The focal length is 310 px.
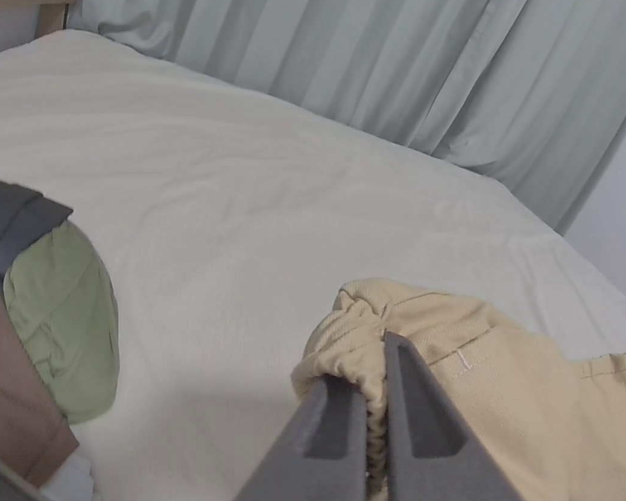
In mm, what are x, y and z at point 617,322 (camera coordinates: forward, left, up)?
(566, -734, -232)

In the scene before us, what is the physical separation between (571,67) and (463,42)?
26.01 inches

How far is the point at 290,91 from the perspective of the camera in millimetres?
1033

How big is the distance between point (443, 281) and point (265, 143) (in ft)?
1.501

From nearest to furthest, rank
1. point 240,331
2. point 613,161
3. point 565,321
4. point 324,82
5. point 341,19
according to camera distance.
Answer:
point 240,331 → point 565,321 → point 341,19 → point 324,82 → point 613,161

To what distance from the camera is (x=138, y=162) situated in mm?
417

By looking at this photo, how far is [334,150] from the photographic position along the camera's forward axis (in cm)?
79.8

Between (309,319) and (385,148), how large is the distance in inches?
34.31

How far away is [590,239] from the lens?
4.882 ft

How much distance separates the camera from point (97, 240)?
0.298m

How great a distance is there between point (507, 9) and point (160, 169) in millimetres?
1293

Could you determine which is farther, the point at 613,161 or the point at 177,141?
the point at 613,161

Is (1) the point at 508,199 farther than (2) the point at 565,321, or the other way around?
(1) the point at 508,199

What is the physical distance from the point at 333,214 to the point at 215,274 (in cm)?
24.6

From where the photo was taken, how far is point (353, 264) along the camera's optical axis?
1.424ft

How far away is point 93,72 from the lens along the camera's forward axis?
566 millimetres

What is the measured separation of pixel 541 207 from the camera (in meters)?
1.550

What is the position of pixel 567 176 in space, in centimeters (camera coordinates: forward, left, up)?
(141.9, -147.9, 36.9)

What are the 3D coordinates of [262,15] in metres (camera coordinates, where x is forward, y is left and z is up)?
(0.823, 0.192, 0.731)

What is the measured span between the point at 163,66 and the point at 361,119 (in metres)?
0.734

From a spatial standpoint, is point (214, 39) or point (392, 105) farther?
point (392, 105)

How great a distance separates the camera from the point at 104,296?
240mm

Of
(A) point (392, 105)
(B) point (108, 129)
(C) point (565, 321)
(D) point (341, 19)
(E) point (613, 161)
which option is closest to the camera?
(B) point (108, 129)
